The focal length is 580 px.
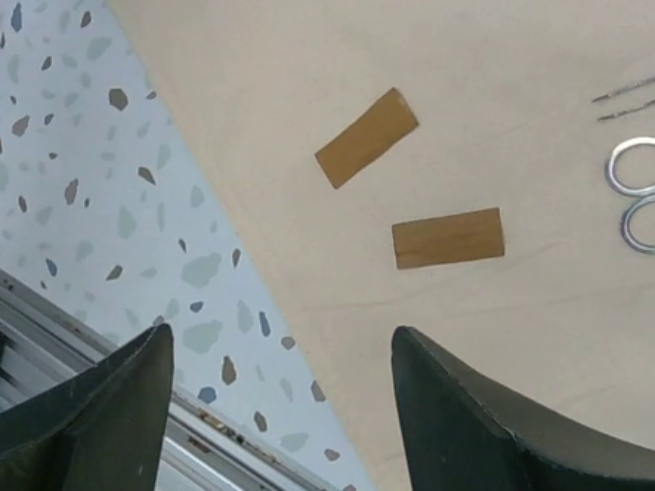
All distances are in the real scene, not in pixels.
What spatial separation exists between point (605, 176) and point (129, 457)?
0.833 ft

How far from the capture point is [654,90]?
0.894ft

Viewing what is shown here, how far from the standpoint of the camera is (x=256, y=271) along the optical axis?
363mm

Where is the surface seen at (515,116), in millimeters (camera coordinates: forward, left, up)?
(297, -92, 64)

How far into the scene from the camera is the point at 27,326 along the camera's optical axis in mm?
452

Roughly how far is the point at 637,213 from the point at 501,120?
0.077m

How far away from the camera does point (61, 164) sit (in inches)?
16.81

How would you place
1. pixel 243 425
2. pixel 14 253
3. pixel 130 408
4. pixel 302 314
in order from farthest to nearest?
pixel 14 253 > pixel 243 425 > pixel 302 314 > pixel 130 408

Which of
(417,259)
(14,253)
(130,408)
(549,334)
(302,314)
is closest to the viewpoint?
(130,408)

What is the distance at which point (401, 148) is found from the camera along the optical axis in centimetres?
32.0

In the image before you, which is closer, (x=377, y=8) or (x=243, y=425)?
(x=377, y=8)

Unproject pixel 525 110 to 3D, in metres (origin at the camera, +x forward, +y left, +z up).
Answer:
(0.295, -0.097, 0.066)

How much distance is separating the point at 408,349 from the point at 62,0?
0.408 m

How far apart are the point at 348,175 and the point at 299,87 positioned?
0.060 meters

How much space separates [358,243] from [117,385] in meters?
0.242

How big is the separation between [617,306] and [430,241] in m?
0.094

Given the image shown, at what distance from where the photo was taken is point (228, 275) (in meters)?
0.372

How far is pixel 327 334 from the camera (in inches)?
13.50

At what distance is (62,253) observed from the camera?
0.432 meters

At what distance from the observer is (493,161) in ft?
0.991

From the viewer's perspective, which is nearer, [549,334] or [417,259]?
[549,334]

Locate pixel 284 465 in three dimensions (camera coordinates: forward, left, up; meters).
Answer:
(0.364, 0.027, -0.140)

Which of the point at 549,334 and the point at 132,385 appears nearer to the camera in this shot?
the point at 132,385
